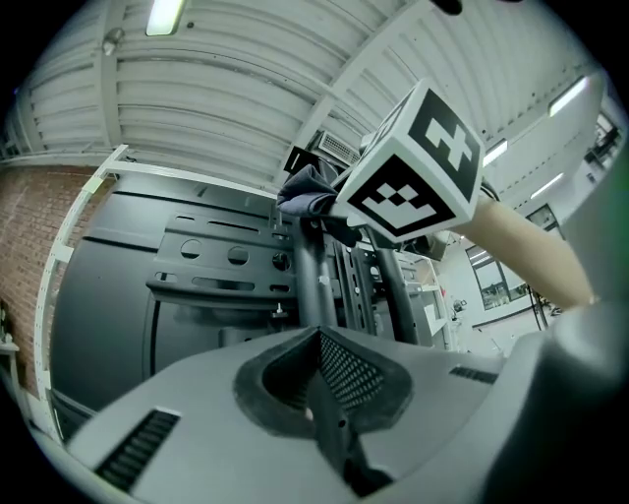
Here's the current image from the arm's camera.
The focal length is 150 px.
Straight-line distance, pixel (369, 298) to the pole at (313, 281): one hundred fifty-eight millimetres.
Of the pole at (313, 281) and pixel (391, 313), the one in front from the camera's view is the pole at (313, 281).
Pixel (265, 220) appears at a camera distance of three hundred sixty-eight millimetres.
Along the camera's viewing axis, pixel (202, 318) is two hundred two millimetres out.
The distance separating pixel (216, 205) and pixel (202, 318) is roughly two hundred sixty-two millimetres.
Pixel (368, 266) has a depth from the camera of three hundred thirty-four millimetres.
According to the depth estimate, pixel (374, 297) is three hundred three millimetres from the camera.
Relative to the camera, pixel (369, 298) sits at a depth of two hundred eighty-five millimetres.
